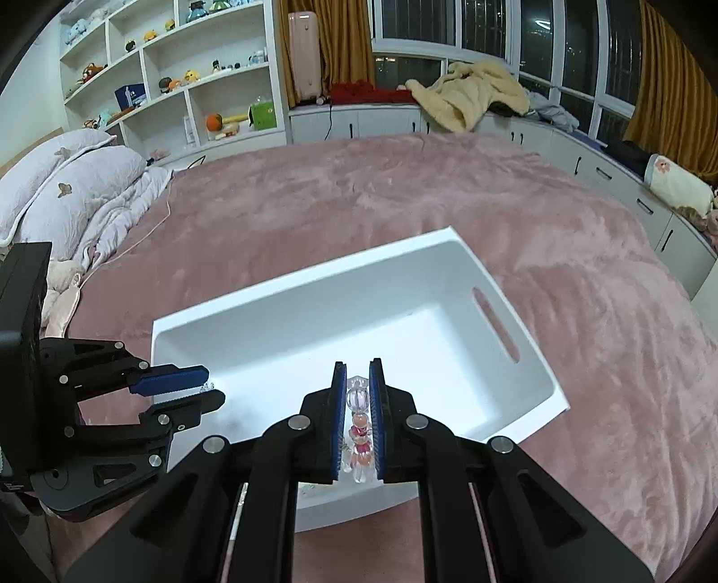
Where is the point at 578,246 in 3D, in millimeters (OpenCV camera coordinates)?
(390, -91, 371)

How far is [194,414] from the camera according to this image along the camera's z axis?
13.5 cm

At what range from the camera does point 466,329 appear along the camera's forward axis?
10.33 inches

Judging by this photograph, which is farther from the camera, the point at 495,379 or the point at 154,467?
the point at 495,379

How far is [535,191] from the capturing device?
1.535 feet

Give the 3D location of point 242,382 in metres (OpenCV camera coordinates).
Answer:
(-0.125, 0.091, 0.269)

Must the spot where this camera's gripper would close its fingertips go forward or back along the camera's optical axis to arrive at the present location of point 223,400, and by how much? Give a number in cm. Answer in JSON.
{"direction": "forward", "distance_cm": 2.9}

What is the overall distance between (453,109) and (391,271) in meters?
1.496

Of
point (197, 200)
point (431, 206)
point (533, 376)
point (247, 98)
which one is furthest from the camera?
point (247, 98)

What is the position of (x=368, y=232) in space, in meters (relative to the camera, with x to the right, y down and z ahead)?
(0.014, -0.093, 0.388)

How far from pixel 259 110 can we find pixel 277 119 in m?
0.086

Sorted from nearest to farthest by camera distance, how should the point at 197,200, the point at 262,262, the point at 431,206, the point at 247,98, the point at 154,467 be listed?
the point at 154,467
the point at 262,262
the point at 431,206
the point at 197,200
the point at 247,98

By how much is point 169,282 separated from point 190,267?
0.139ft

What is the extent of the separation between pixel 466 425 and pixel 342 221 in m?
0.339

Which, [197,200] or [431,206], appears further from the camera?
[197,200]

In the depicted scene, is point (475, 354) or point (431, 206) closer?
point (475, 354)

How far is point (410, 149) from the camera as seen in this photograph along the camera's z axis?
0.761 meters

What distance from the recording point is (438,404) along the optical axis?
24.6cm

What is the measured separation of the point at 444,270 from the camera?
10.27 inches

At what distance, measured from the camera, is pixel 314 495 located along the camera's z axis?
19.5cm

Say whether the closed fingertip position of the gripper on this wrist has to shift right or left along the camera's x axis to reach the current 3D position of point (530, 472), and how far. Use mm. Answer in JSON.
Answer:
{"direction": "right", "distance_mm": 42}

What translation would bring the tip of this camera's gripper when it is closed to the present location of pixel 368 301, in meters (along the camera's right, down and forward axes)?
(0.007, -0.033, 0.135)

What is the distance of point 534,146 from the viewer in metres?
1.416

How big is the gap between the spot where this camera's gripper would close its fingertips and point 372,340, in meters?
0.164

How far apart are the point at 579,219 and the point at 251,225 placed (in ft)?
2.033

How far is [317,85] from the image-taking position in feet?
3.981

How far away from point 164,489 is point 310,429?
46mm
